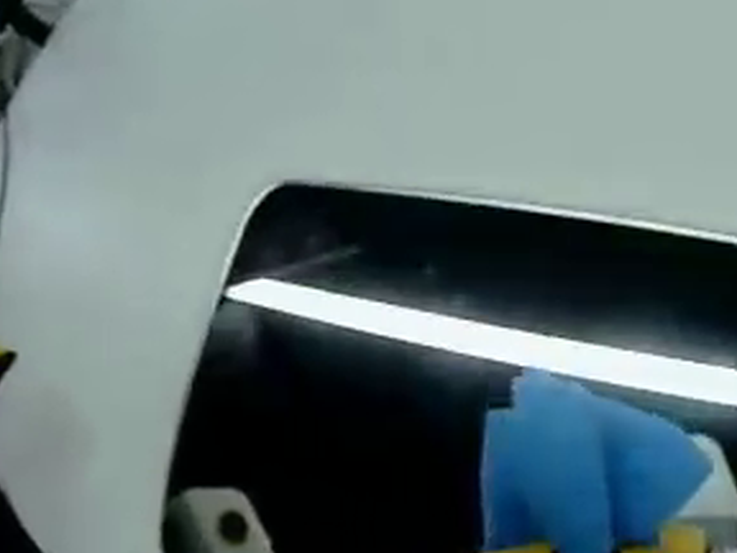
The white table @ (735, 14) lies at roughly 156 mm from the camera.
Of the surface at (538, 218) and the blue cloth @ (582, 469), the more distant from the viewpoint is the surface at (538, 218).
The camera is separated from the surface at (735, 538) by 95 mm.
